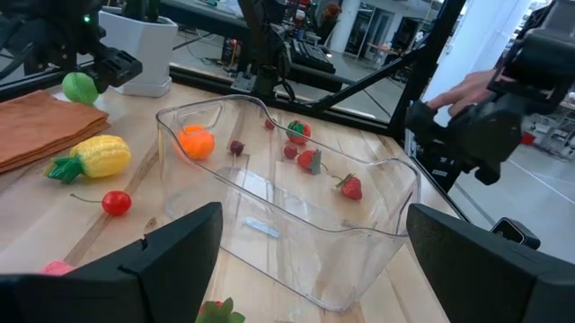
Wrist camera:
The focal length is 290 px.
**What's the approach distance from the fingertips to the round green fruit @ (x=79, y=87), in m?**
0.308 meters

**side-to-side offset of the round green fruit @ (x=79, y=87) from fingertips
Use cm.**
Left by 29.9 centimeters

